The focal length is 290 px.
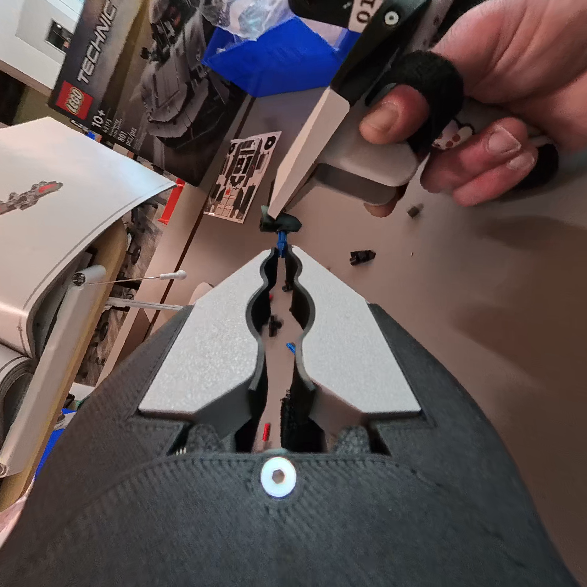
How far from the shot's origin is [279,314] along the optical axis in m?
0.32

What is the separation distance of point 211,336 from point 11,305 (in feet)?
0.85

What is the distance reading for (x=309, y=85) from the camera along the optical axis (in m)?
0.38

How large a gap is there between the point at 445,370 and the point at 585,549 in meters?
0.15

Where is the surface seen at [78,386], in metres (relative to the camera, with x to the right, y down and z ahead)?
(-1.331, 0.570, 1.737)

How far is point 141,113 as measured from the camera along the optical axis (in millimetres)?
470

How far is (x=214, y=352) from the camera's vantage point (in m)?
0.08

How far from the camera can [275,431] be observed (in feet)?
0.93

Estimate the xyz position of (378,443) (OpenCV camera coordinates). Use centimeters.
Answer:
(1.7, 3.1, 6.1)

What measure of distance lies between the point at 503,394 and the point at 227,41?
598mm

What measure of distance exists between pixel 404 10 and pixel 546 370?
0.631 feet

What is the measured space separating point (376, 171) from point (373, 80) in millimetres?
41

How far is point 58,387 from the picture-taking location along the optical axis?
0.27 m

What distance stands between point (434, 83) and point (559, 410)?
0.17 meters

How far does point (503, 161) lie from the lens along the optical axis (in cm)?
14.9

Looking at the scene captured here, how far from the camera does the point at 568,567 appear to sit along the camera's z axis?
0.14 metres

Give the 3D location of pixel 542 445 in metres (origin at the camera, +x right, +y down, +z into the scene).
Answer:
(0.129, 0.078, 0.159)

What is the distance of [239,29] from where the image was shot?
34.3 cm
